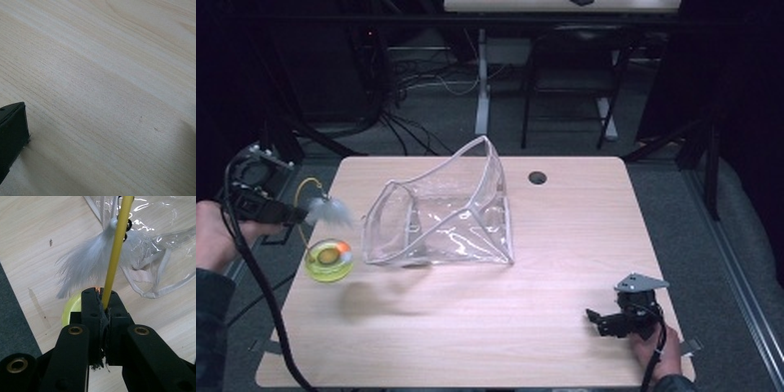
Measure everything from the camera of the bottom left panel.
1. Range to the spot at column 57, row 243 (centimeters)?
36.0 cm.
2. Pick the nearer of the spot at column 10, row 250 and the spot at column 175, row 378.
The spot at column 175, row 378.
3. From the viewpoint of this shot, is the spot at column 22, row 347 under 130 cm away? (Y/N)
Y.
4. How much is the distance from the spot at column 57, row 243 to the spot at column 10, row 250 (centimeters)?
10.1 cm.
